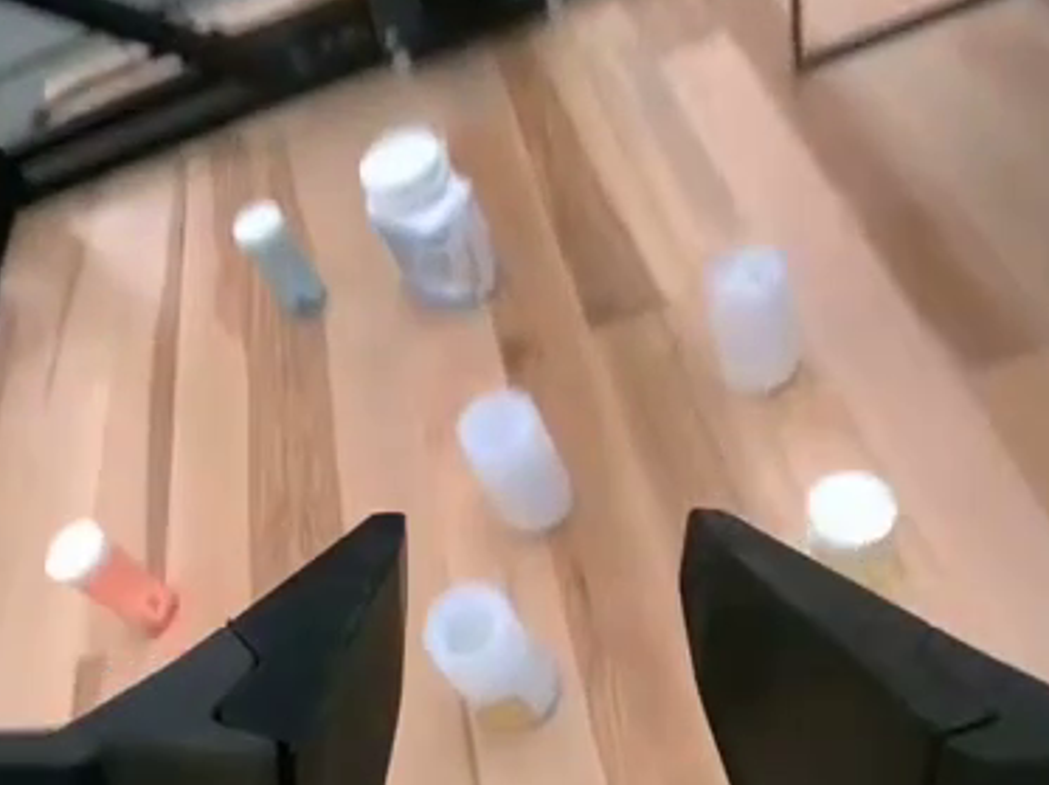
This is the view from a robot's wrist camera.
<question>Seen from the camera, does reaching the white cap @ (77, 547) from its left put the hand between the small whitish bottle @ (428, 220) and the white cap @ (77, 547)? Answer in JSON.</question>
<answer>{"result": "no"}</answer>
<question>Reading the photo row by row from the bottom, which of the white cap @ (77, 547) or the small whitish bottle @ (428, 220) would you reach first? Answer in JSON.</question>
<answer>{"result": "the white cap"}</answer>
<question>Would choosing the white cap @ (77, 547) be an error if the request was for whichever of the white cap @ (77, 547) and the small whitish bottle @ (428, 220) is further right in the image? Answer in JSON.</question>
<answer>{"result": "yes"}</answer>
